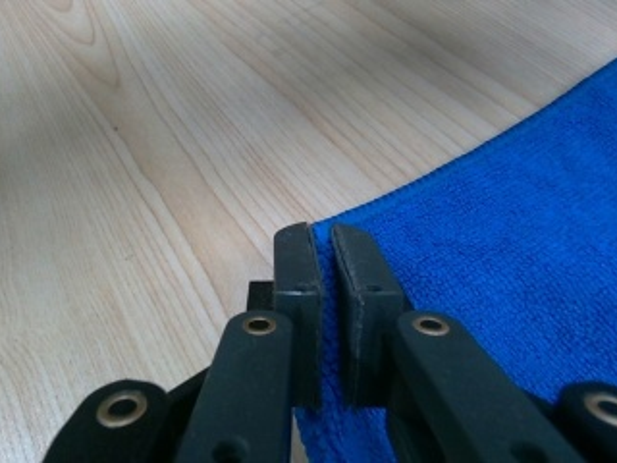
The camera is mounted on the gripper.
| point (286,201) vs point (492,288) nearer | point (492,288) |
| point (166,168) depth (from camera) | 16.2cm |
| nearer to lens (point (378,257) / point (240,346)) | point (240,346) |
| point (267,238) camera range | 14.4cm |
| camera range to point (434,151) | 16.1cm |
